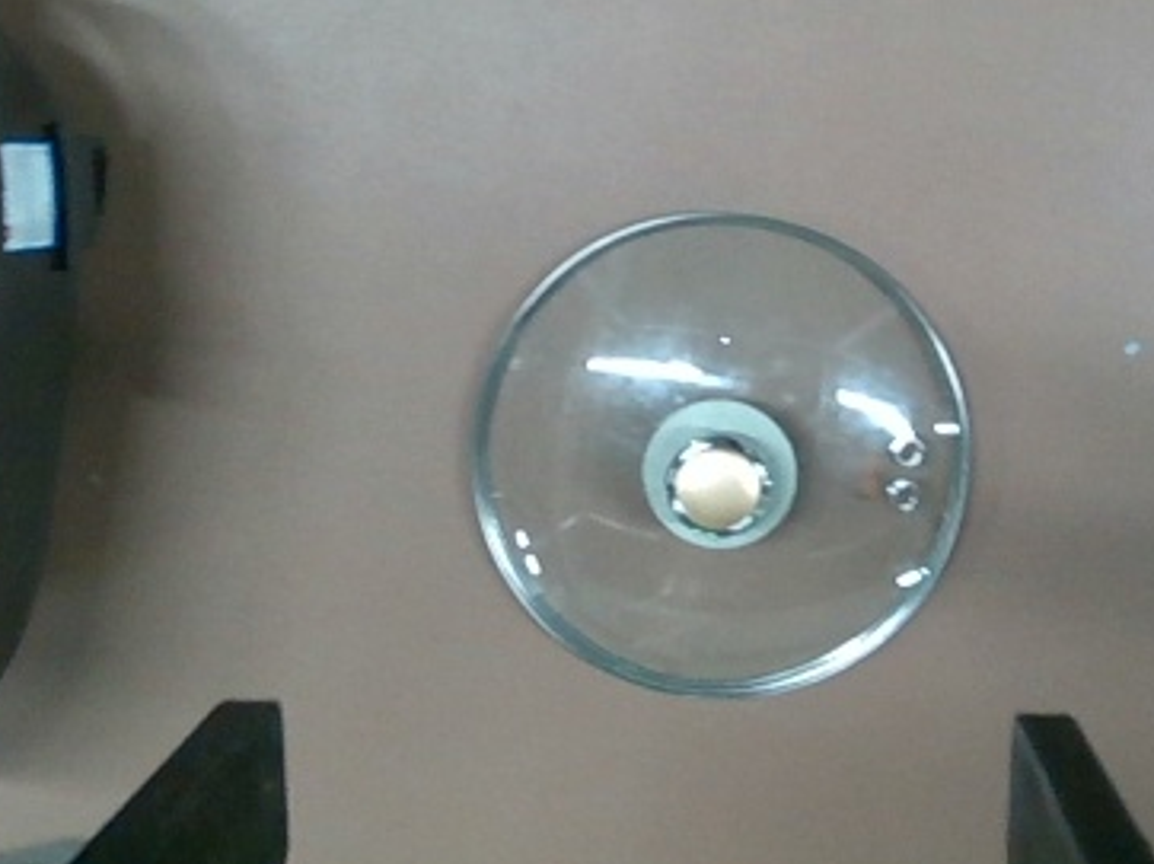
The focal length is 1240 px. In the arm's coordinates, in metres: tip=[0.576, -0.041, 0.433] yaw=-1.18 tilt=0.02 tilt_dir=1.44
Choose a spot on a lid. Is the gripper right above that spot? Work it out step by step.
Lid: pixel (725, 447)
Spot straight below the gripper: (723, 371)
Offset right in the image ≈ 0.001 m
Offset up in the image ≈ -0.029 m
Image right, in the arm's axes = (cos(yaw), sin(yaw)) = (cos(-1.18), sin(-1.18)) = (0.381, -0.925)
Image up, in the arm's axes = (-sin(yaw), cos(yaw)) = (0.925, 0.381)
Move = offset right · image right + offset up · image up = 0.001 · (0.381, -0.925) + (-0.029) · (0.925, 0.381) = (-0.026, -0.012) m
New position = tip + move = (0.576, -0.041) + (-0.026, -0.012) = (0.550, -0.053) m
Distance to move = √((-0.026)² + (-0.012)²) = 0.029 m
Lined up (within 0.02 m)? 0.029 ≥ 0.02, so no
